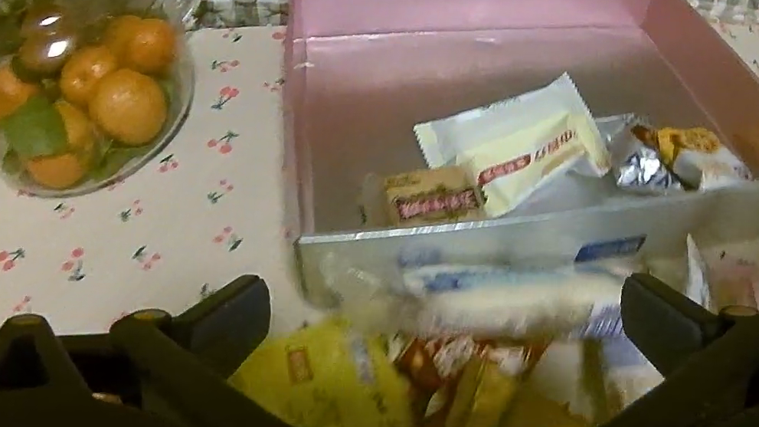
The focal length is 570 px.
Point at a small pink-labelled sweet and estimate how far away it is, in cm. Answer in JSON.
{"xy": [435, 202], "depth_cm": 23.2}
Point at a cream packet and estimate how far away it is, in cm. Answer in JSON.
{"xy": [518, 149], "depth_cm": 27.0}
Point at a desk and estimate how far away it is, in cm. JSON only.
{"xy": [66, 240], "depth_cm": 22.3}
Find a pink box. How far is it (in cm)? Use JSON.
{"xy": [472, 3], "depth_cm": 36.0}
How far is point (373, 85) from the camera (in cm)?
32.2
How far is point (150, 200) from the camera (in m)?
0.25
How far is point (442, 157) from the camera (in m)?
0.27
